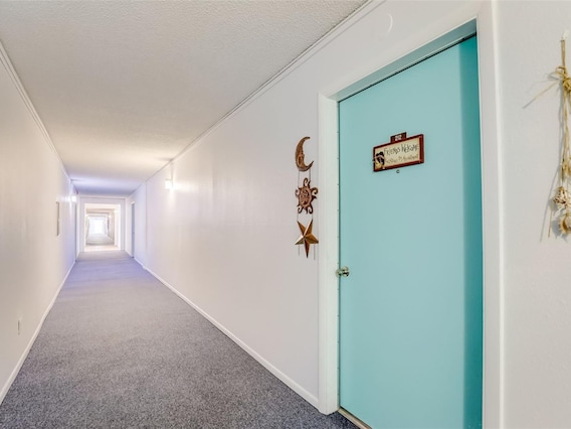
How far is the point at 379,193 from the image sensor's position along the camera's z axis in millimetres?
1710

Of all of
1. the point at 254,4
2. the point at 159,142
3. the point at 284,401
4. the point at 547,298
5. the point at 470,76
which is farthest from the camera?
the point at 159,142

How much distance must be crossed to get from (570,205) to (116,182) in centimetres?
923

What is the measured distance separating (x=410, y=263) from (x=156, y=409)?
1.87m

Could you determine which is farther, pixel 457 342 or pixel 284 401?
pixel 284 401

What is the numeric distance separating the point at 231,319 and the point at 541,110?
3.01m

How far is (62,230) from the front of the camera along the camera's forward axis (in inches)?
229

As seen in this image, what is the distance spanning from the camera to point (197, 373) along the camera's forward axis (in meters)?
2.45

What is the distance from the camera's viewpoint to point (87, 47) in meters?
2.00

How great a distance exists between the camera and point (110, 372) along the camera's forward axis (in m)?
2.45

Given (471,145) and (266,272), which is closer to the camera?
(471,145)

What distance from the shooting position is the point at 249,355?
2.80 m

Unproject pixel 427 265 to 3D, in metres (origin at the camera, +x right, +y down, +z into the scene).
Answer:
(0.69, 0.25, 1.47)

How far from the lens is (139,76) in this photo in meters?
2.39

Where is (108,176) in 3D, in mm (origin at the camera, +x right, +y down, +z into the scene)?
(-4300, -915, 7199)

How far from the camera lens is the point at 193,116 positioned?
3307 mm

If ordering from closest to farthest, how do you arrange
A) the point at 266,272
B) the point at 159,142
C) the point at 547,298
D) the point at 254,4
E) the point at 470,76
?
1. the point at 547,298
2. the point at 470,76
3. the point at 254,4
4. the point at 266,272
5. the point at 159,142

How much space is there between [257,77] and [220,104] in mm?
678

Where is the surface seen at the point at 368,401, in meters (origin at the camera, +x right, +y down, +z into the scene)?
(0.49, 1.10, 1.78)

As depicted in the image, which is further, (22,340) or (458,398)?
(22,340)

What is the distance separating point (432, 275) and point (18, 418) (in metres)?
2.60

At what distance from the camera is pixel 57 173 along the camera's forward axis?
5.08 m

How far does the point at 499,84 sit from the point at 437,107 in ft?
1.06
